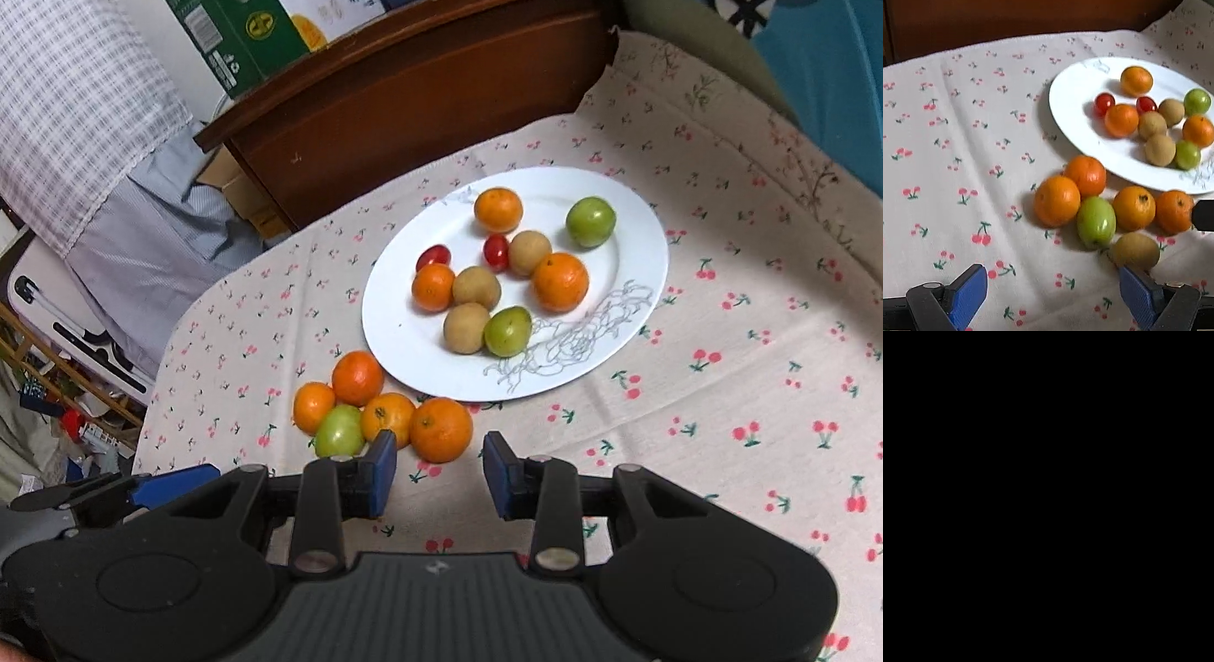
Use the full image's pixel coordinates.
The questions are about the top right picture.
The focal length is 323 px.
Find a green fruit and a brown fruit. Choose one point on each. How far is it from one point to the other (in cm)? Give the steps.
Green fruit: pixel (1096, 222), depth ≈ 20.2 cm
Brown fruit: pixel (1135, 251), depth ≈ 19.3 cm
Gap across the image ≈ 2.9 cm
Depth gap = 20.2 - 19.3 = 0.9 cm
Distance = √(gap across the image² + depth gap²) = √(2.9² + 0.9²) = 3.0 cm
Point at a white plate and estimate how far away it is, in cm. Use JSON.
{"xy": [1076, 135], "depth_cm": 26.1}
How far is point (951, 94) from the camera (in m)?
0.299
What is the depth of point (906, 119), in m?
0.273
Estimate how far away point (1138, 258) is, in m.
0.193
